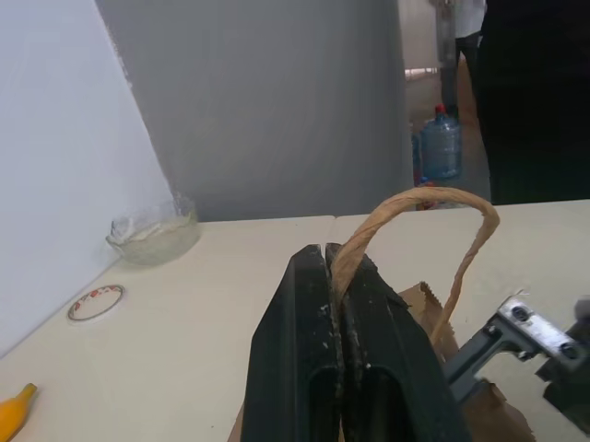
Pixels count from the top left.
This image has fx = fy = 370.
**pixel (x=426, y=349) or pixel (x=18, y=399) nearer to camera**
Pixel (x=426, y=349)

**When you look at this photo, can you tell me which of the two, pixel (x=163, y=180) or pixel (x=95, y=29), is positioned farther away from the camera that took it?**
Pixel (x=163, y=180)

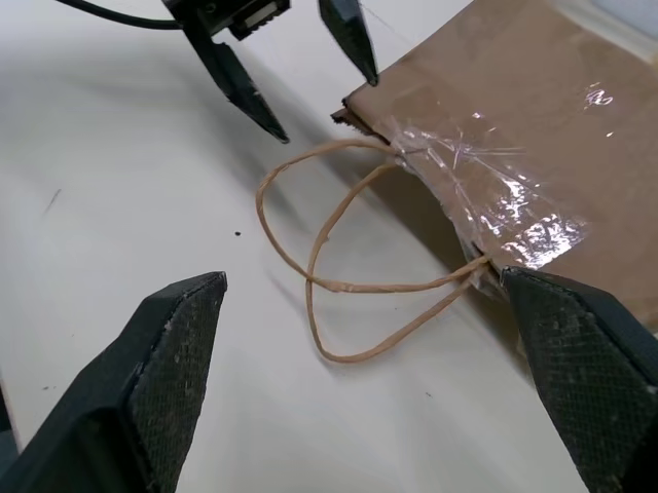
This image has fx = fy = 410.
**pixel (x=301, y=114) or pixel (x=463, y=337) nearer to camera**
Pixel (x=463, y=337)

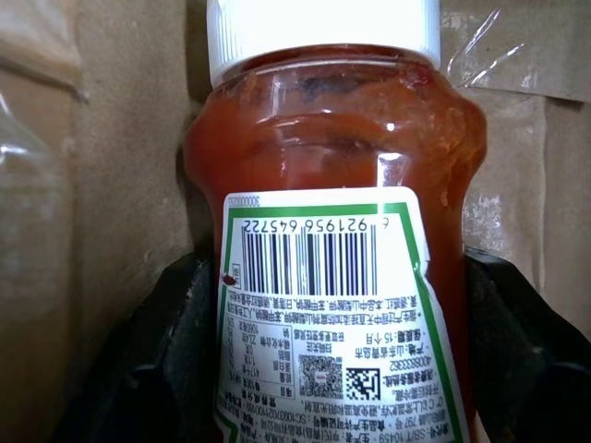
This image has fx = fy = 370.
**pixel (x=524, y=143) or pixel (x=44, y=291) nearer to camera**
Pixel (x=44, y=291)

